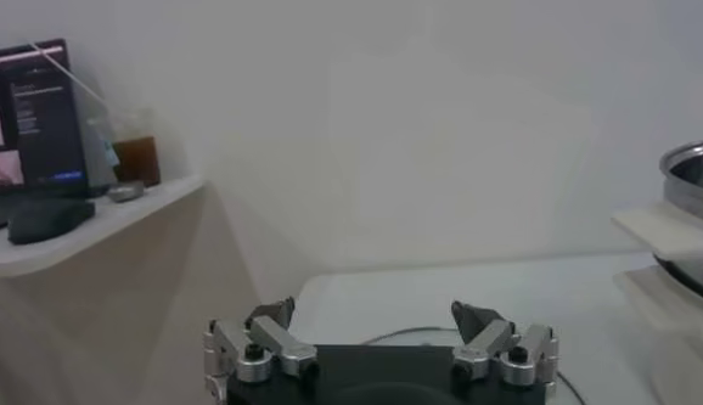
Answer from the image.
Camera distance of the monitor seen at x=17, y=124, in m? Just the number.
=> 0.704
Camera distance of point x=337, y=288, in m? Just the number.
=> 0.665
Camera distance of point x=251, y=202, in m? Just the number.
=> 0.718
Camera distance of point x=268, y=1, in m? Just the number.
=> 0.625
Camera distance of point x=633, y=80, in m? Just the number.
=> 0.566
Camera distance of point x=462, y=264, in m? Just the number.
=> 0.672
How far is point x=399, y=152 from me, looking through this camera, in m? Just the number.
=> 0.650
What's the z-distance of point x=207, y=139 from the camera, in m? Just the number.
=> 0.701
